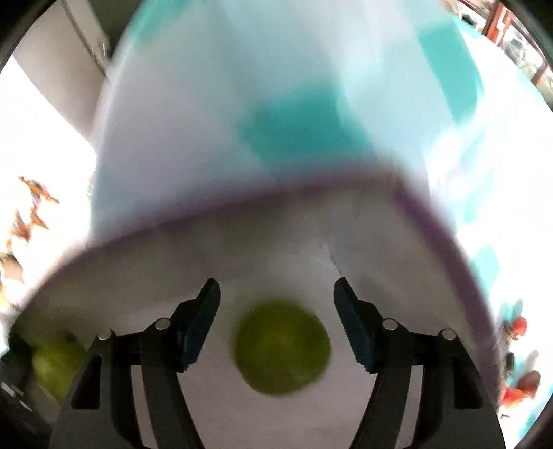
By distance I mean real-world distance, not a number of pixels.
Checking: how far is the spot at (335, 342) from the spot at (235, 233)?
5 inches.
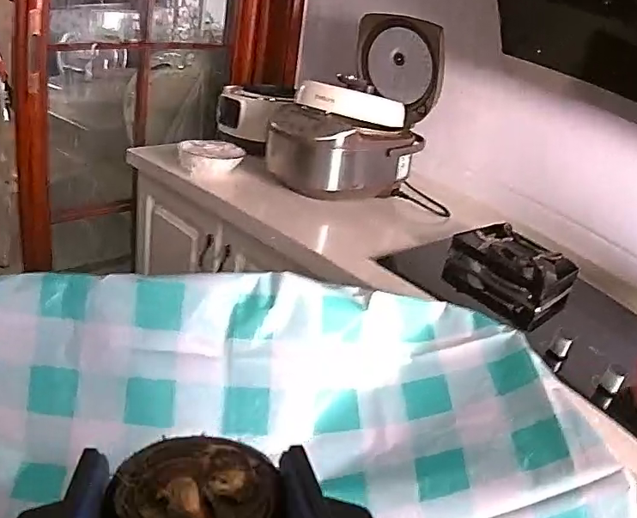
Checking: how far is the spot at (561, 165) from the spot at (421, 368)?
29 inches.
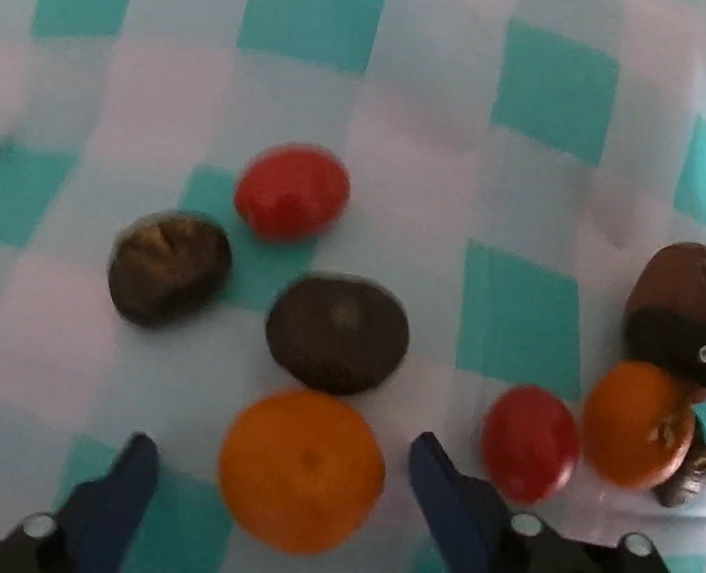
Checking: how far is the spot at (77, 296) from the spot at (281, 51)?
5 inches.
